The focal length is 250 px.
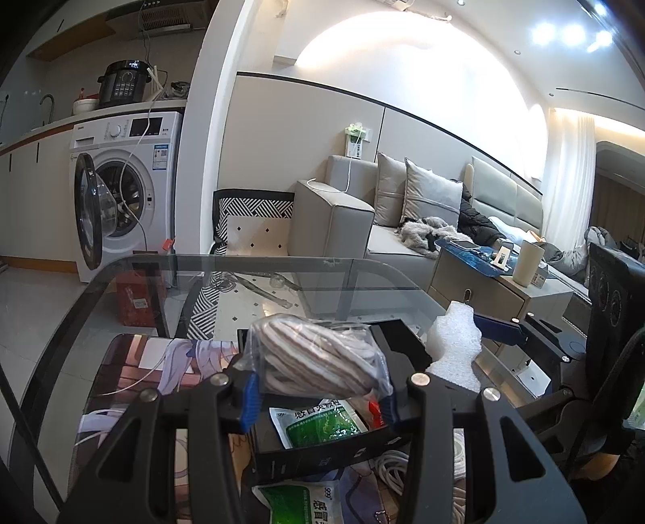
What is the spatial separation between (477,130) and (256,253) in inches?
89.98

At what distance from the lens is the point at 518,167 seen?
6.737 feet

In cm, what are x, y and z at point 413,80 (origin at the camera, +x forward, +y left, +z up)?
(144.4, -73.7, 149.4)

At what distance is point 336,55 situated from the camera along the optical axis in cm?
125.9

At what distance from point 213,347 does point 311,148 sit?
150.0 centimetres

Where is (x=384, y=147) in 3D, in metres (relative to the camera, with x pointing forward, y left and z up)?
(1.596, -0.456, 0.867)

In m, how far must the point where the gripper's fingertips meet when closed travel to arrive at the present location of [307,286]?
0.393

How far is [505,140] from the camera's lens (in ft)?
6.144

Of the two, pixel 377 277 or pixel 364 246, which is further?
pixel 364 246

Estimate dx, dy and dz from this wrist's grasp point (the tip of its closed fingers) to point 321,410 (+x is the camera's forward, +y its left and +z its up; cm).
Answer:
(7.7, 0.0, -10.0)

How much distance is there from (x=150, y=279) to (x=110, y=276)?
0.094m

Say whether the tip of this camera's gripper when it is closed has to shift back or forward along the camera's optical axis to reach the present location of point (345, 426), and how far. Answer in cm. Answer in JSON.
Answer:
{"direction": "forward", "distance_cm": 6.1}

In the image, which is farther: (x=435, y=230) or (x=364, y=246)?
(x=435, y=230)

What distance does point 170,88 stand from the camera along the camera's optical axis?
0.768m

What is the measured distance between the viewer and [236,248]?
5.418 feet

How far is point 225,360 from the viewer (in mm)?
258

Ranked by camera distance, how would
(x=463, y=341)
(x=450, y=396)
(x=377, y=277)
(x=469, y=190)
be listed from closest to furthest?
(x=450, y=396), (x=463, y=341), (x=377, y=277), (x=469, y=190)

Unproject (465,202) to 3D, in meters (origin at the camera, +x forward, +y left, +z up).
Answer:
(1.641, -1.120, 0.505)

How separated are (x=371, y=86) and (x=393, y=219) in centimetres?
101.3

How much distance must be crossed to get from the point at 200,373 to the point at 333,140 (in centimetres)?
160.5

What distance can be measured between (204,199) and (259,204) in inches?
21.00

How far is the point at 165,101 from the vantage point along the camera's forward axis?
735mm

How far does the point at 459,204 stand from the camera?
142.2cm

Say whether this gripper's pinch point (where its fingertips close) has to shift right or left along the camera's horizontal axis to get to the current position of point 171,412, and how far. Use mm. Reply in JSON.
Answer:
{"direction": "left", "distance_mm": 50}

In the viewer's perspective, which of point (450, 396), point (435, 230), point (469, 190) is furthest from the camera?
point (469, 190)

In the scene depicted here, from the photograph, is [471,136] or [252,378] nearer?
[252,378]

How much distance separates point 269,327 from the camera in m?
0.092
